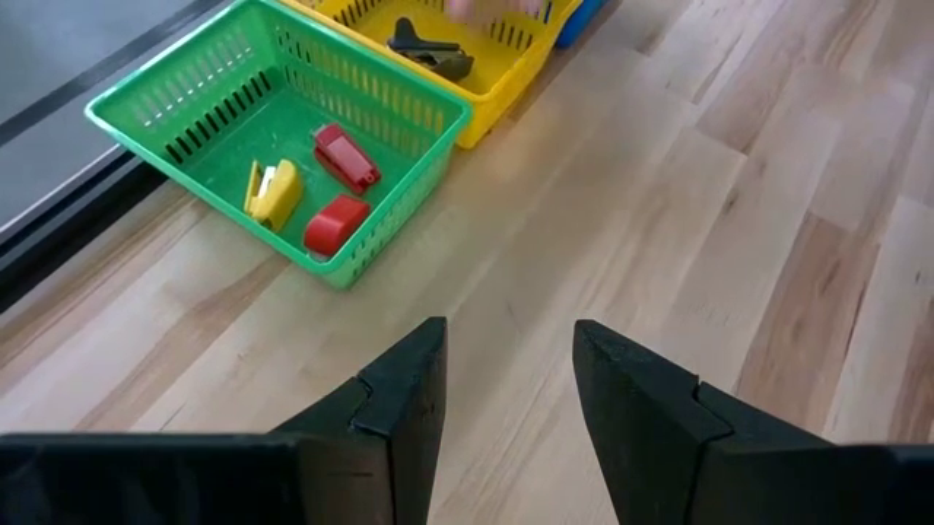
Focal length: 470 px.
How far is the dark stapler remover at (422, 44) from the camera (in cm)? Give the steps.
Real span ~ 5.2 cm
Edge pixels: (395, 30), (469, 70)
Span in the image = sqrt((469 - 395)**2 + (70 - 30)**2) = 84 px
Distance = focal length * real span / span in the image = 470 * 5.2 / 84 = 29.1 cm
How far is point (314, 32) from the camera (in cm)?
25.4
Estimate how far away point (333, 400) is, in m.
0.07
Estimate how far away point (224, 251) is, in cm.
25.4
